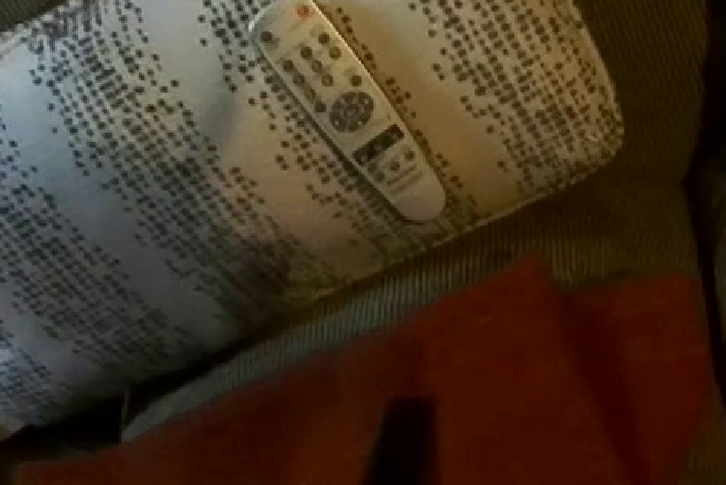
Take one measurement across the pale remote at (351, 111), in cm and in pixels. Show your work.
Physical size ≈ 16.5 cm
Endpoints: (272, 5), (431, 218)
Size in pixels = √((431 − 272)² + (218 − 5)²) = 266 px
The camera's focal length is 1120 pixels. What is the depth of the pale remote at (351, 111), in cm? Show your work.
Distance = focal length × physical size ÷ size in pixels = 1120 × 16.5 ÷ 266 = 69.5 cm
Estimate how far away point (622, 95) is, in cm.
86.7
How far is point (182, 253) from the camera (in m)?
0.769
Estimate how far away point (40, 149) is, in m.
0.739
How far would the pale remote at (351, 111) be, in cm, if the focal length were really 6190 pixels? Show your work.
Distance = focal length × physical size ÷ size in pixels = 6190 × 16.5 ÷ 266 = 384.0 cm
